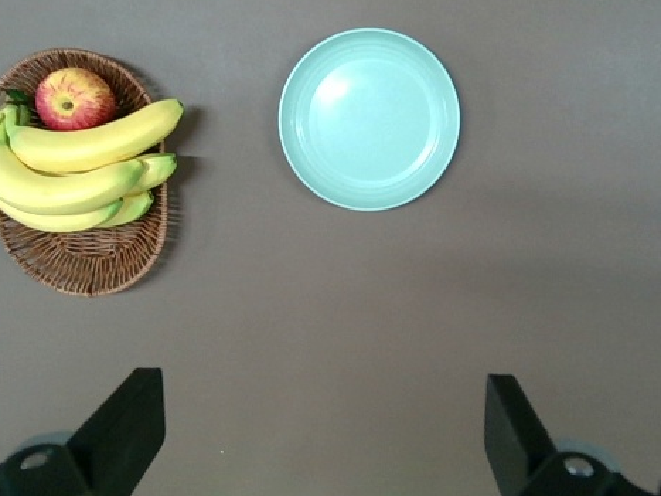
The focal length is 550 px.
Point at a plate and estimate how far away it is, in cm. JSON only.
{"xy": [370, 102], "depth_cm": 61.8}
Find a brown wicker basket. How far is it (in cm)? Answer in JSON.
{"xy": [89, 262], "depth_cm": 65.2}
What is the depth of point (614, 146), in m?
0.622
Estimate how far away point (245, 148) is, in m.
0.635
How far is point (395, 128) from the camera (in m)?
0.621
